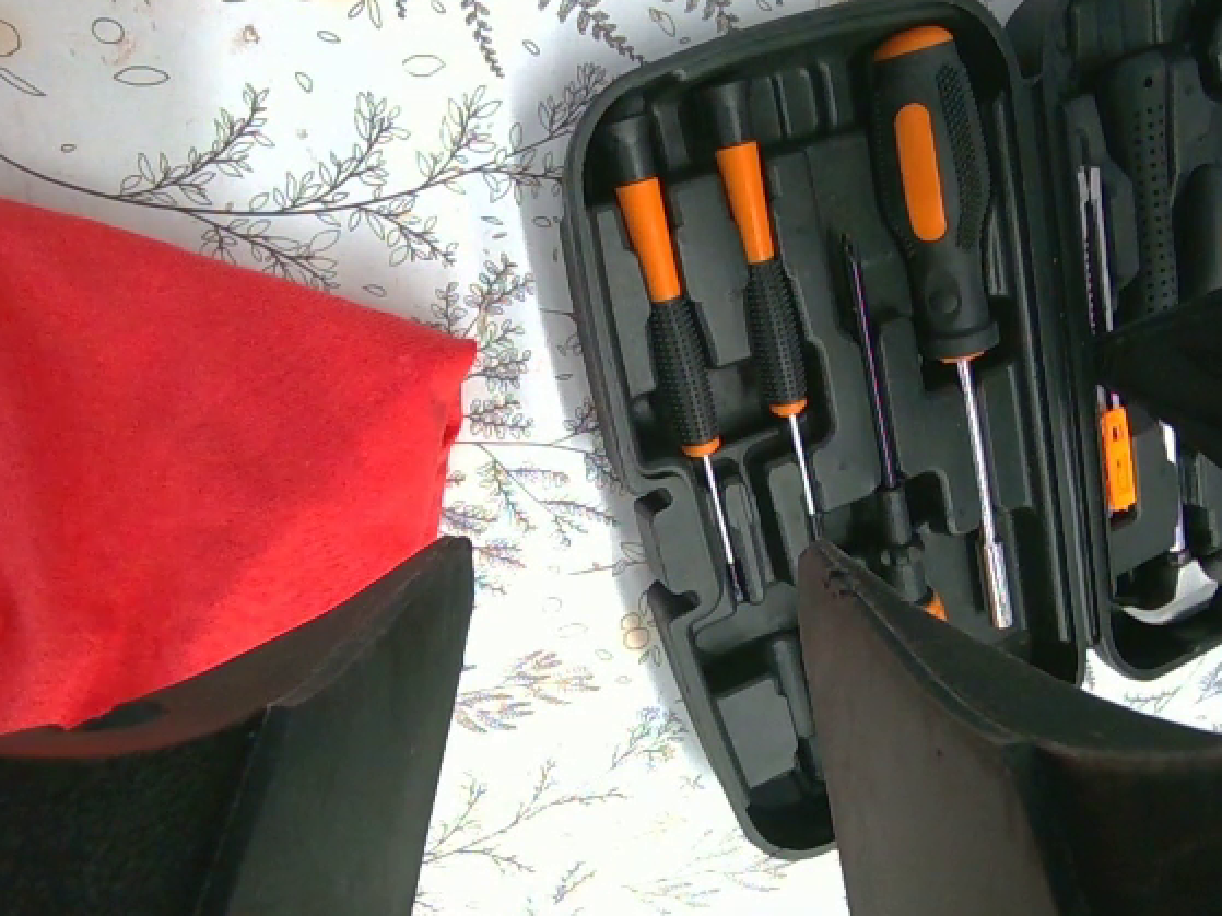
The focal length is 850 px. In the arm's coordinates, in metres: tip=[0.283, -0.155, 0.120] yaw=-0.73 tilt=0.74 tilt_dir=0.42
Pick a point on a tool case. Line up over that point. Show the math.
Tool case: at (1140, 73)
Spot straight below the gripper: (503, 438)
Gap right in the picture ~ 0.208 m
Gap up in the picture ~ 0.114 m
Picture right, in the arm's axes = (cos(yaw), sin(yaw)) = (cos(-0.73), sin(-0.73)) = (0.745, -0.667)
Picture up, in the arm's axes = (-sin(yaw), cos(yaw)) = (0.667, 0.745)
Move = gap right * picture right + gap up * picture up = 0.208 * (0.745, -0.667) + 0.114 * (0.667, 0.745) = (0.231, -0.054) m
New position = tip + move = (0.283, -0.155) + (0.231, -0.054) = (0.514, -0.209) m
Distance to move = sqrt(0.231**2 + (-0.054)**2) = 0.237 m
Already lined up (within 0.02 m)? 0.237 >= 0.02, so no
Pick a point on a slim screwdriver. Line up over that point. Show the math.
Slim screwdriver: at (678, 353)
Spot straight below the gripper: (503, 438)
Gap right in the picture ~ 0.044 m
Gap up in the picture ~ 0.026 m
Picture right, in the arm's axes = (cos(yaw), sin(yaw)) = (cos(-0.73), sin(-0.73)) = (0.745, -0.667)
Picture up, in the arm's axes = (-sin(yaw), cos(yaw)) = (0.667, 0.745)
Move = gap right * picture right + gap up * picture up = 0.044 * (0.745, -0.667) + 0.026 * (0.667, 0.745) = (0.050, -0.010) m
New position = tip + move = (0.283, -0.155) + (0.050, -0.010) = (0.333, -0.165) m
Distance to move = sqrt(0.050**2 + (-0.010)**2) = 0.051 m
Already lined up (within 0.02 m)? 0.051 >= 0.02, so no
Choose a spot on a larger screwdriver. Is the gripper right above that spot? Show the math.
Larger screwdriver: at (925, 123)
Spot straight below the gripper: (503, 438)
Gap right in the picture ~ 0.115 m
Gap up in the picture ~ 0.090 m
Picture right, in the arm's axes = (cos(yaw), sin(yaw)) = (cos(-0.73), sin(-0.73)) = (0.745, -0.667)
Picture up, in the arm's axes = (-sin(yaw), cos(yaw)) = (0.667, 0.745)
Move = gap right * picture right + gap up * picture up = 0.115 * (0.745, -0.667) + 0.090 * (0.667, 0.745) = (0.146, -0.010) m
New position = tip + move = (0.283, -0.155) + (0.146, -0.010) = (0.429, -0.165) m
Distance to move = sqrt(0.146**2 + (-0.010)**2) = 0.146 m
Lined up (within 0.02 m)? 0.146 >= 0.02, so no
